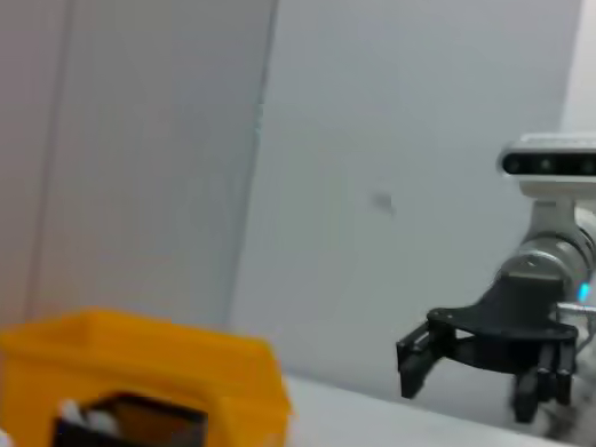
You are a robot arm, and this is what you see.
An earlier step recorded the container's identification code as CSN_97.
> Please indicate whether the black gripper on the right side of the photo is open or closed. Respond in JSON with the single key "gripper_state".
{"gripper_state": "open"}
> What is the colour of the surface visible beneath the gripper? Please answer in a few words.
A white surface
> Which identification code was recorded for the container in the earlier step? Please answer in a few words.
CSN_97
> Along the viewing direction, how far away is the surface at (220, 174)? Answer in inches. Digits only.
35.2
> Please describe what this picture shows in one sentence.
The picture shows a robot arm with a black two-fingered gripper and a camera mounted above it on the right, a blurry yellow-orange bin at the lower left, and pale grey panels in the background.
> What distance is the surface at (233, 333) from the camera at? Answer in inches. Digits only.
40.1
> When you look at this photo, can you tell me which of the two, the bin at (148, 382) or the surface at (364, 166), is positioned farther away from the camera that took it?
surface at (364, 166)
